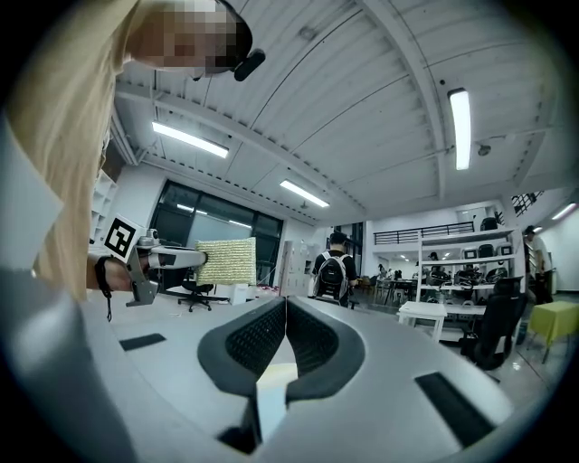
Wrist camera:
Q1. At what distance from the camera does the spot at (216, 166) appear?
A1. Judging by eye, the spot at (216, 166) is 271 centimetres from the camera.

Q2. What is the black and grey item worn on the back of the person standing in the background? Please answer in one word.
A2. Backpack

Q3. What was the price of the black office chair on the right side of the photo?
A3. The price of the chair cannot be determined from the photo.

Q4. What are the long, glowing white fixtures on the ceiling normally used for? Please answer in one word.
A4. Lighting

